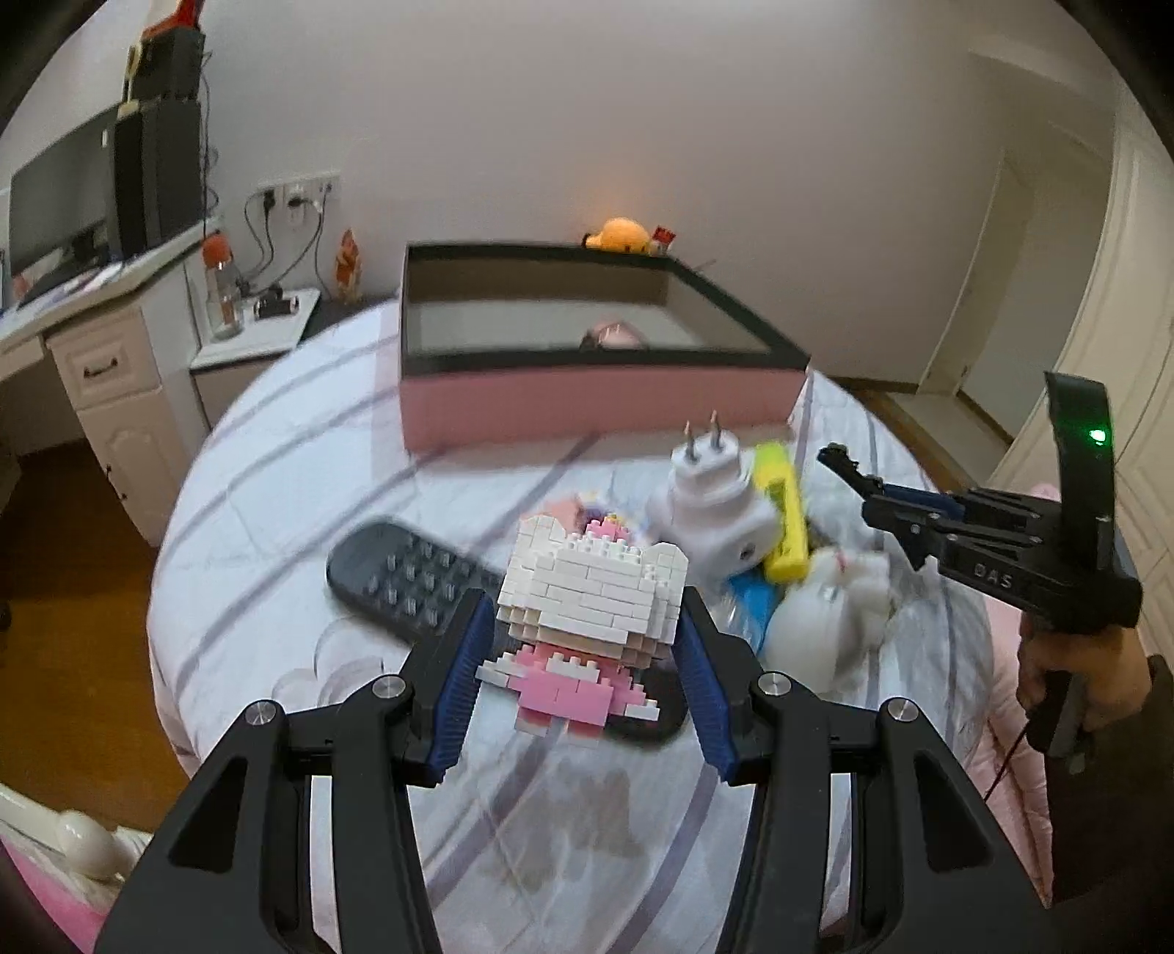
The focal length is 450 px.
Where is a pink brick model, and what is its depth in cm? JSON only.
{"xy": [593, 604], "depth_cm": 9.7}
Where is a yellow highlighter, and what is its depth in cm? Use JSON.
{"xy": [784, 564], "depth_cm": 18.6}
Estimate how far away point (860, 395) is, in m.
2.266
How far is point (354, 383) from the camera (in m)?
0.278
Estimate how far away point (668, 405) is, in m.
0.280
